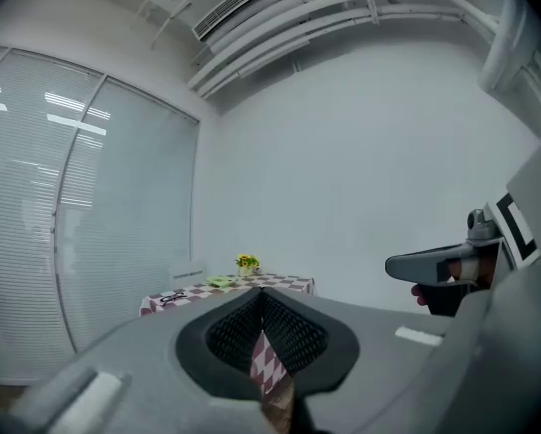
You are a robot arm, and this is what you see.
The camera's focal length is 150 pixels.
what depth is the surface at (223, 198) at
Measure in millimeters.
1427 mm

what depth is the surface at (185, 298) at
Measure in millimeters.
612 mm

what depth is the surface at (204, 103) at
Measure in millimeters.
1449 mm

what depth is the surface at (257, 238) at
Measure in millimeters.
1198 mm

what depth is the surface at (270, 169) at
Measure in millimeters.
1203 mm

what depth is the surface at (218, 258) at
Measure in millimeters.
1388 mm

